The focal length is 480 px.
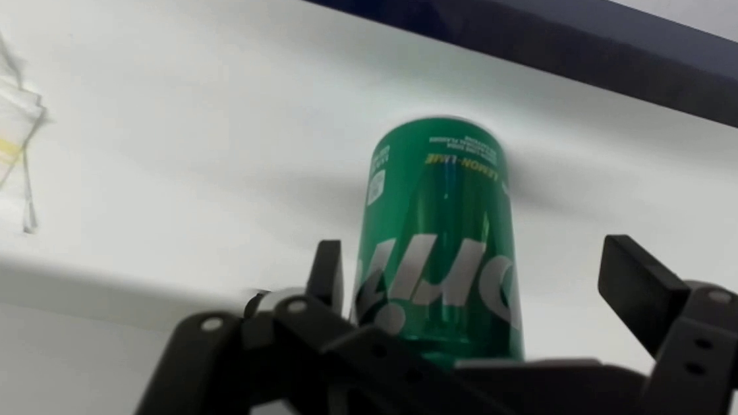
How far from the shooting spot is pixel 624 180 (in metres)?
0.205

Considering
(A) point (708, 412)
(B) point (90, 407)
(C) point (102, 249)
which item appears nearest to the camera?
(A) point (708, 412)

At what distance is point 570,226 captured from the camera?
0.233 meters

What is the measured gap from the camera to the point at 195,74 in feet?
0.613

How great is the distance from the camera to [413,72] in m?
0.174

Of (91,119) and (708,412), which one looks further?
(91,119)

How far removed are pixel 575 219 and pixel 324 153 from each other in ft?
0.405

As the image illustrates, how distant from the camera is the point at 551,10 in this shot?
19.5 cm

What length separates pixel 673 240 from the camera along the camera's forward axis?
0.762 ft

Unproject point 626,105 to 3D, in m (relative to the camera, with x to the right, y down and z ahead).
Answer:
(0.095, -0.038, 0.175)

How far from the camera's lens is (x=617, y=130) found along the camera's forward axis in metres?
0.184

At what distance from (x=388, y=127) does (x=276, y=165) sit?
6.0cm

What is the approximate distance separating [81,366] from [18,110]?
0.227 m

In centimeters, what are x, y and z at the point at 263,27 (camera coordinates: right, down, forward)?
(-3.6, -6.2, 16.7)

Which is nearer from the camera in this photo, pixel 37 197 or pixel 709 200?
pixel 709 200

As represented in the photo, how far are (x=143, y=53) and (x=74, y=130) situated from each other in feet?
0.213

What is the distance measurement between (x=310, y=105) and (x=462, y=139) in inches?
2.44

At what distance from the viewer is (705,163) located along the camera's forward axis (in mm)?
192

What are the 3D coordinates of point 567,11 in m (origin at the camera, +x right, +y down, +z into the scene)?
(0.083, -0.082, 0.198)

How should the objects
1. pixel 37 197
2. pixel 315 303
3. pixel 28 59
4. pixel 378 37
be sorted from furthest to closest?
pixel 37 197, pixel 28 59, pixel 378 37, pixel 315 303

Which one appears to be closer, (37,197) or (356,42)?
(356,42)

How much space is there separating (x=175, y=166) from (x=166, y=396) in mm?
165

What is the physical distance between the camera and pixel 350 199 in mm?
238
